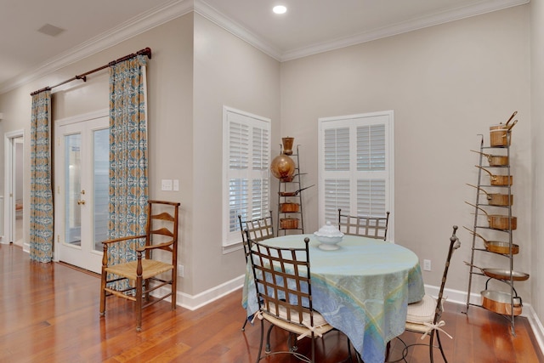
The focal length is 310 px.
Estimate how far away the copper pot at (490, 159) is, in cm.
295.1
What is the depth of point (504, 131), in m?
2.893
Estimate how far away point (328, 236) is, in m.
2.559
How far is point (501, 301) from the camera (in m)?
2.830
